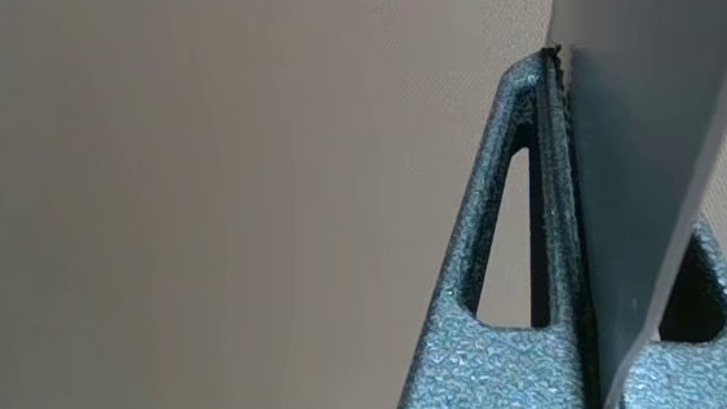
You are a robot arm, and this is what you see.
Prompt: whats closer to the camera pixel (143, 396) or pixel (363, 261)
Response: pixel (363, 261)

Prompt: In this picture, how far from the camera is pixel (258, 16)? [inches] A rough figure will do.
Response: roughly 14in

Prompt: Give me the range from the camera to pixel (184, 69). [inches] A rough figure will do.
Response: roughly 16in

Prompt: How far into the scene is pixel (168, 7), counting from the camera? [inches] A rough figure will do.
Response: roughly 15in

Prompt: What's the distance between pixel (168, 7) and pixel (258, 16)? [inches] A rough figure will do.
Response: roughly 2in

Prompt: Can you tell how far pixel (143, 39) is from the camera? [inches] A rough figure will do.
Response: roughly 16in

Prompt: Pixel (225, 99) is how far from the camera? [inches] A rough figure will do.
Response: roughly 15in

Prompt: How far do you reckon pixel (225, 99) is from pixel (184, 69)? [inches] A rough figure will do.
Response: roughly 1in

